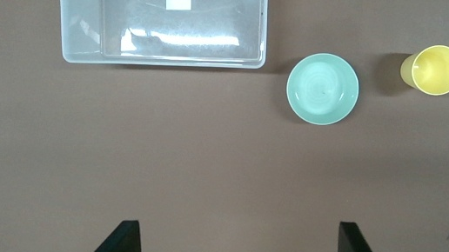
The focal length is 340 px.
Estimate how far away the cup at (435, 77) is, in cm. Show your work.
Physical span ≈ 8.1 cm
Edges: (423, 50), (443, 93)
Span in pixels = √((443 − 423)² + (93 − 50)²) = 47 px
Distance from the camera = focal length × physical span ÷ span in pixels = 340 × 8.1 ÷ 47 = 58.6 cm
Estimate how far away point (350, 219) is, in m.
0.636
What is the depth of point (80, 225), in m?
0.669
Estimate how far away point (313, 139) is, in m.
0.621
